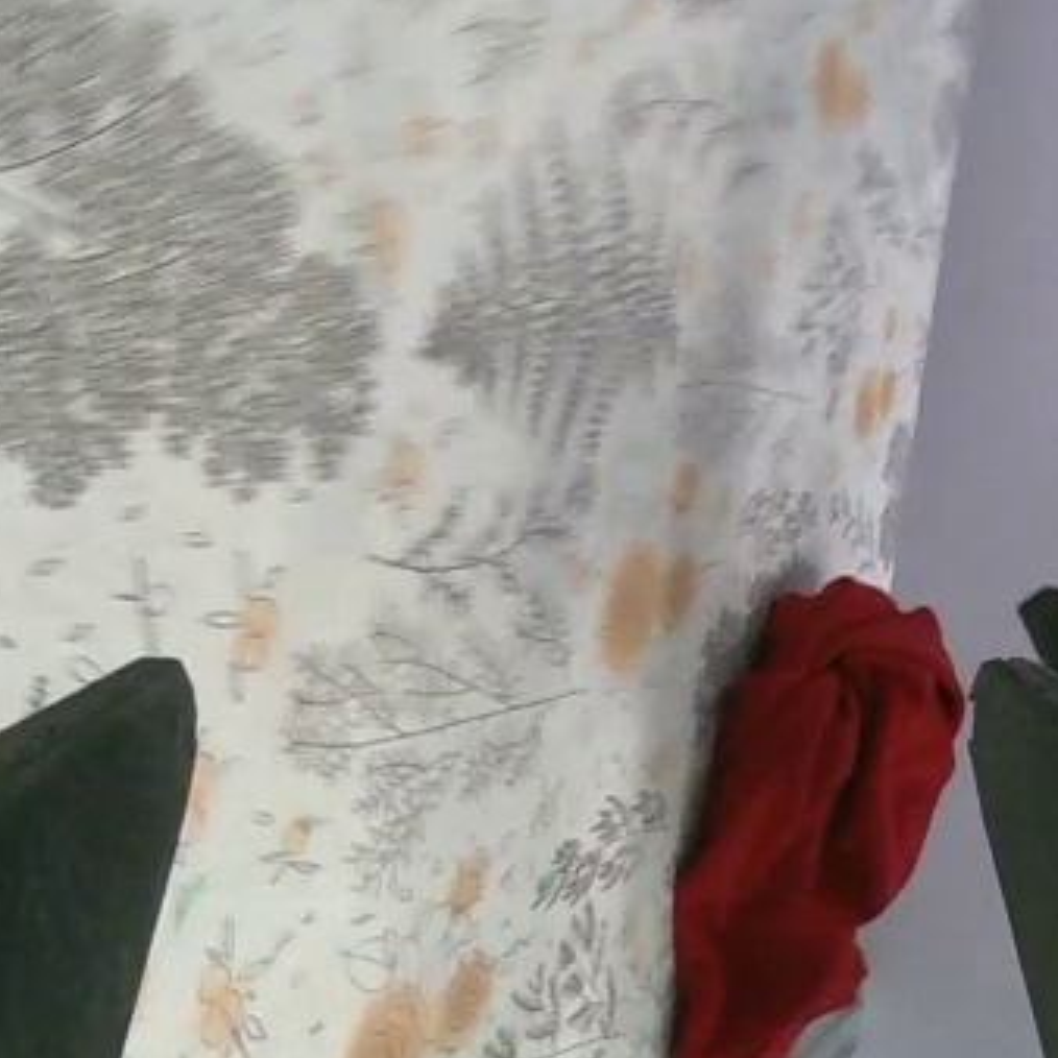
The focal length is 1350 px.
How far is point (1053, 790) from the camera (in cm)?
12.4
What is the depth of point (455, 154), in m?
0.337
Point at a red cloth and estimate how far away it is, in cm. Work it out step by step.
Location: (846, 699)
Endpoints: (701, 824), (891, 897)
Size in the image = sqrt((891 - 701)**2 + (897 - 824)**2) = 204 px
Actual size ~ 8.7 cm
Depth = focal length * actual size / size in the image = 1350 * 8.7 / 204 = 57.6 cm
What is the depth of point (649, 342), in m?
0.454
